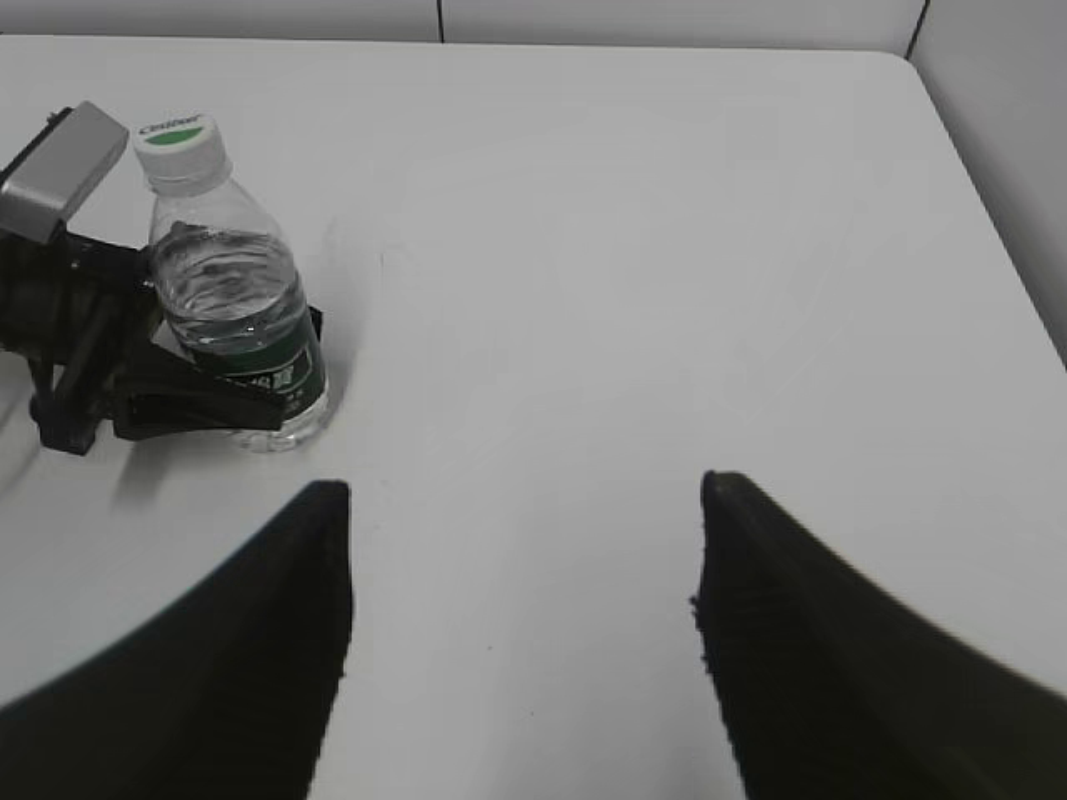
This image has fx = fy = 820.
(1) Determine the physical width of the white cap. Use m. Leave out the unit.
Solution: 0.03
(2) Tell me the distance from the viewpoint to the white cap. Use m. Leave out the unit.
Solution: 0.30
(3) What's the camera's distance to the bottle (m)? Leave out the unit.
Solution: 0.34
